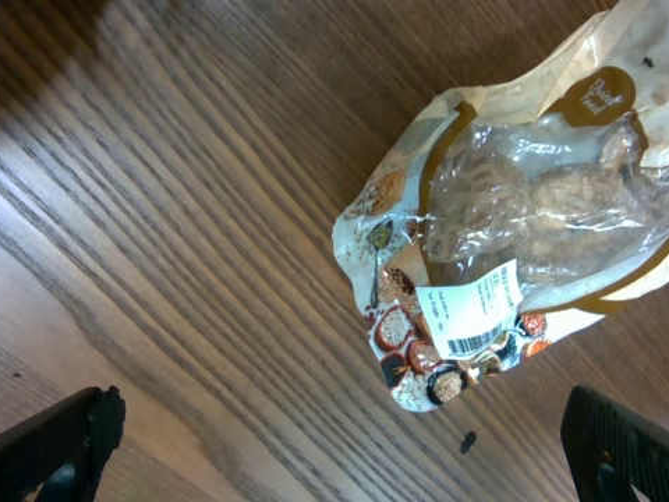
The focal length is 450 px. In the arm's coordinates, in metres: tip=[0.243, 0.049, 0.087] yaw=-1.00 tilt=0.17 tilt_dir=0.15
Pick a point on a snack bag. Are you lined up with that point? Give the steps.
Snack bag: pixel (574, 180)
Where the gripper would land: (320, 262)
Error right in the image ≈ 0.086 m
Error up in the image ≈ 0.039 m
Image right, in the arm's axes = (cos(yaw), sin(yaw)) = (cos(-1.00), sin(-1.00)) = (0.540, -0.841)
Image up, in the arm's axes = (-sin(yaw), cos(yaw)) = (0.841, 0.540)
Move = error right * image right + error up * image up = 0.086 * (0.540, -0.841) + 0.039 * (0.841, 0.540) = (0.079, -0.051) m
Target = tip + move = (0.243, 0.049) + (0.079, -0.051) = (0.322, -0.002) m
Length of the move = sqrt(0.079^2 + (-0.051)^2) = 0.094 m
Lined up (within 0.02 m)? 0.094 >= 0.02, so no
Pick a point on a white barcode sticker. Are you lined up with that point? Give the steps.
White barcode sticker: pixel (471, 308)
Where the gripper would land: (320, 262)
Error right in the image ≈ 0.056 m
Error up in the image ≈ -0.010 m
Image right, in the arm's axes = (cos(yaw), sin(yaw)) = (cos(-1.00), sin(-1.00)) = (0.540, -0.841)
Image up, in the arm's axes = (-sin(yaw), cos(yaw)) = (0.841, 0.540)
Move = error right * image right + error up * image up = 0.056 * (0.540, -0.841) + (-0.010) * (0.841, 0.540) = (0.022, -0.052) m
Target = tip + move = (0.243, 0.049) + (0.022, -0.052) = (0.265, -0.003) m
Length of the move = sqrt(0.022^2 + (-0.052)^2) = 0.056 m
Lined up (within 0.02 m)? 0.056 >= 0.02, so no
